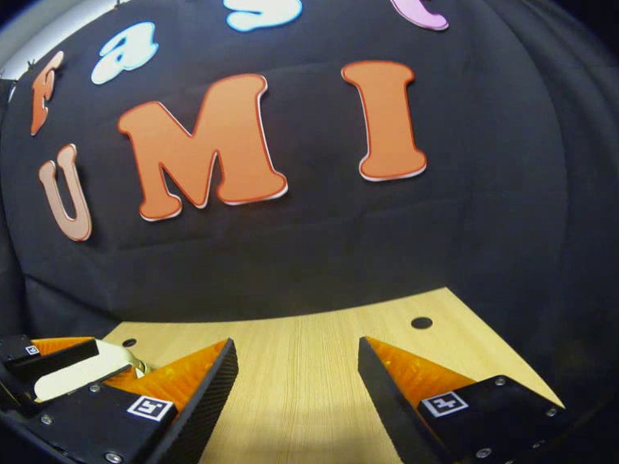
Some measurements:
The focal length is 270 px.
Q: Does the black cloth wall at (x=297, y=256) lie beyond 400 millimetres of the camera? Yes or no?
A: Yes.
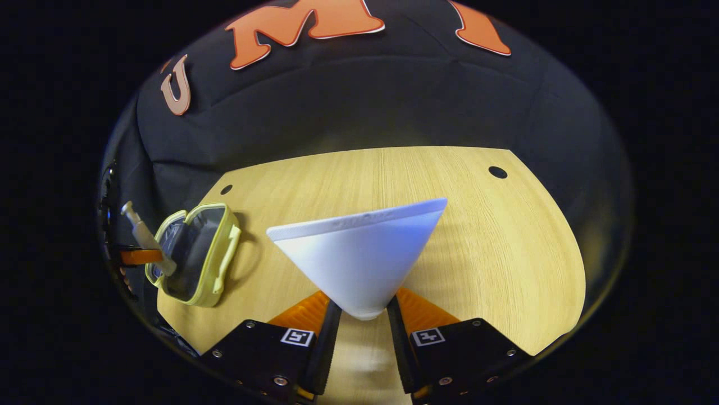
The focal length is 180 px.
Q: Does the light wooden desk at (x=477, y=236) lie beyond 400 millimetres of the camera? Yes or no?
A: No.
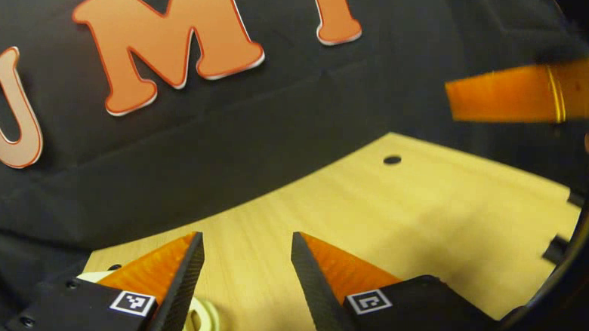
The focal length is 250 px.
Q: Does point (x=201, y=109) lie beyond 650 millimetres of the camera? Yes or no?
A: No.
